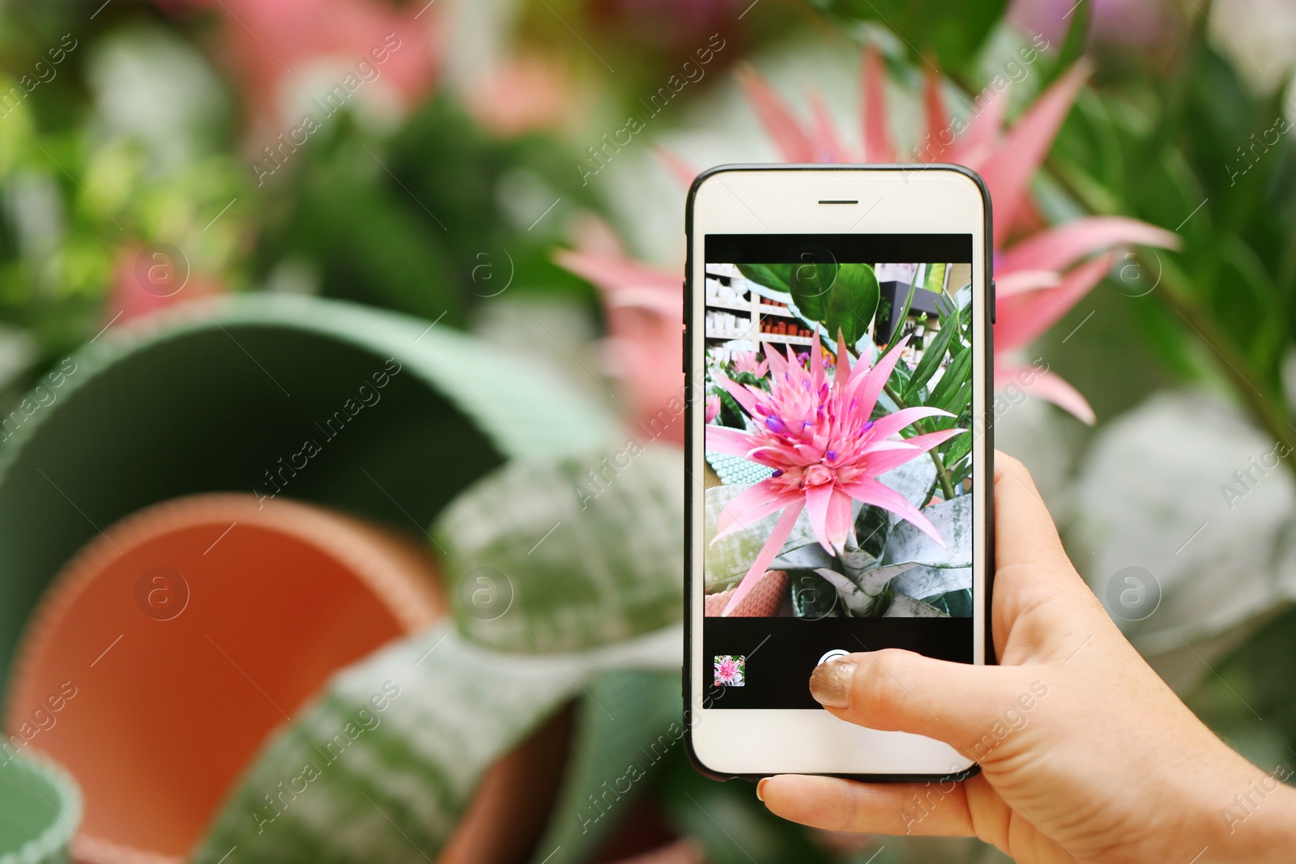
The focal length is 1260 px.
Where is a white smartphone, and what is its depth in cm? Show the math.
Location: (833, 449)
Edge pixels: (813, 771), (854, 170)
Span in the image = √((854 - 813)² + (771 - 170)²) = 602 px
Real span ≈ 17.0 cm
Depth = focal length × real span / span in the image = 1260 × 17.0 / 602 = 35.6 cm
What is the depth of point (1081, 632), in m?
0.331
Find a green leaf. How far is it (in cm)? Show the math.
Location: (569, 548)
Edge pixels: (453, 582), (684, 514)
Span in the image = √((684 - 453)² + (582 - 514)²) = 241 px
Real span ≈ 7.6 cm
Depth = focal length × real span / span in the image = 1260 × 7.6 / 241 = 39.7 cm
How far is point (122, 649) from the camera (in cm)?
48.4
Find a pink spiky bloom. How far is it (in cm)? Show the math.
Location: (1008, 175)
Edge pixels: (740, 70), (1090, 287)
Span in the image = √((1090 - 740)² + (287 - 70)²) = 412 px
Real span ≈ 12.7 cm
Depth = focal length × real span / span in the image = 1260 × 12.7 / 412 = 38.8 cm
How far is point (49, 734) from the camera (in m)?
0.476
